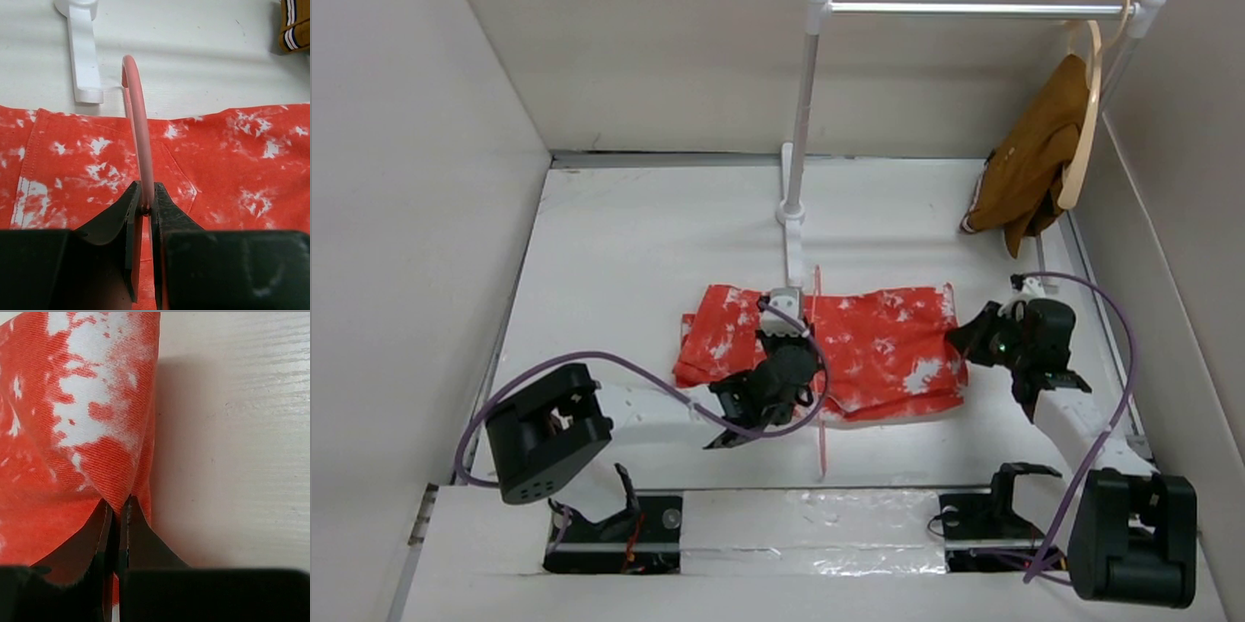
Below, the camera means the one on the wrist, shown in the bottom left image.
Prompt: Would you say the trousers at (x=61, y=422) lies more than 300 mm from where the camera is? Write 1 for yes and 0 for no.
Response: 0

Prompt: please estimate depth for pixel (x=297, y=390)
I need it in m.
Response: 0.175 m.

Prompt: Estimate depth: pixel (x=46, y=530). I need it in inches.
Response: 7.5 in.

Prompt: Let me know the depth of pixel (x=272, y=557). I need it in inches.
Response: 7.1 in.

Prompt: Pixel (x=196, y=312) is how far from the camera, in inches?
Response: 7.9 in.

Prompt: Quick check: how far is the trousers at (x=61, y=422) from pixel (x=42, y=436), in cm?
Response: 1.3 cm.

